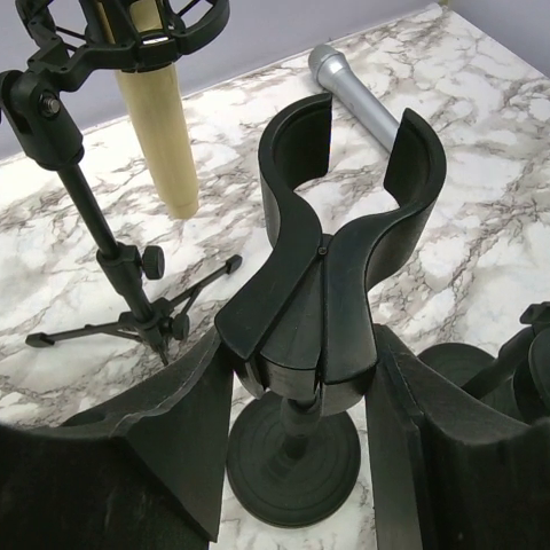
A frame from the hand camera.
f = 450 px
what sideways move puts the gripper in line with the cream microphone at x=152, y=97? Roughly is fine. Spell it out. left by four inches
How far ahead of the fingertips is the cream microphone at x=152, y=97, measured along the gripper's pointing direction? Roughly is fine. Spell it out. six inches
